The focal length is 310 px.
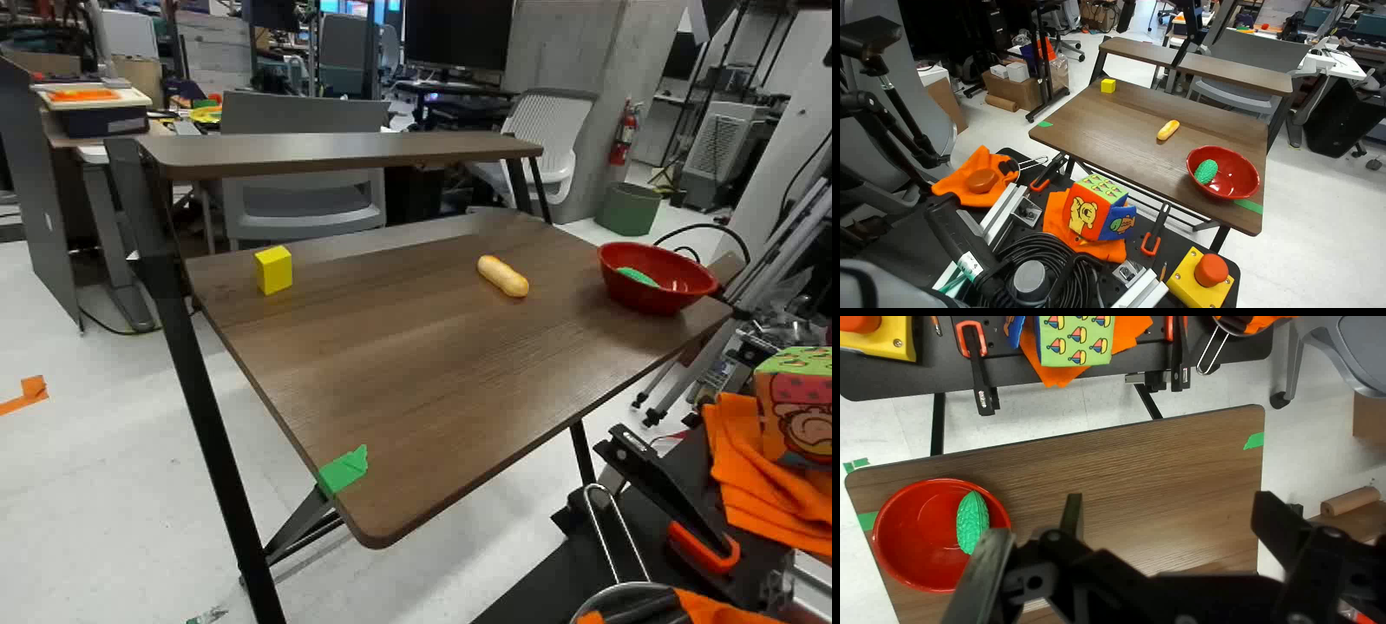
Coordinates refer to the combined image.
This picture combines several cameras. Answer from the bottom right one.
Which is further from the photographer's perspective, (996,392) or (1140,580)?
(996,392)

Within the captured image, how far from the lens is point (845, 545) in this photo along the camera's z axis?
105.3 centimetres

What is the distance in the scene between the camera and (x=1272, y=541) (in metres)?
0.144

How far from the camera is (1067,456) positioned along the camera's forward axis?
1.540 ft

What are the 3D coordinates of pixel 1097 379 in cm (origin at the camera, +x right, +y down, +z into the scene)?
(-6.4, -33.6, 115.3)

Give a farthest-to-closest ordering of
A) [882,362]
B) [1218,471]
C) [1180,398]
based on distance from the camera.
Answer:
[1180,398] → [1218,471] → [882,362]

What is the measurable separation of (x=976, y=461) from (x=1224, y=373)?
3.760 ft

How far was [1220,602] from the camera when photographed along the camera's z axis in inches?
3.35

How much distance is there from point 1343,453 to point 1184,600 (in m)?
1.960

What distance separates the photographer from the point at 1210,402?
4.311 ft

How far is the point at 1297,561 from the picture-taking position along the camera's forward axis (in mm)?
95

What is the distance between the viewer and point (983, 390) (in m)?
0.367

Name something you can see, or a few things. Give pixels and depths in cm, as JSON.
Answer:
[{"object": "brown table", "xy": [1139, 461], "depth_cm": 50.5}, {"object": "red bowl", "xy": [913, 538], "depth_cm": 42.2}, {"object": "green bumpy toy", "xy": [972, 522], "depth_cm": 41.0}]

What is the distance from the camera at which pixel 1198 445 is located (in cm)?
52.8

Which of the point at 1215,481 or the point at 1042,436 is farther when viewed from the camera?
the point at 1042,436

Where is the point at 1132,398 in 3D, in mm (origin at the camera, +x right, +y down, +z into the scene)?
(68, -284, 1212)

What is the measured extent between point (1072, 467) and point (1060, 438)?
0.048m

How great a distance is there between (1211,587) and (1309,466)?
1785mm
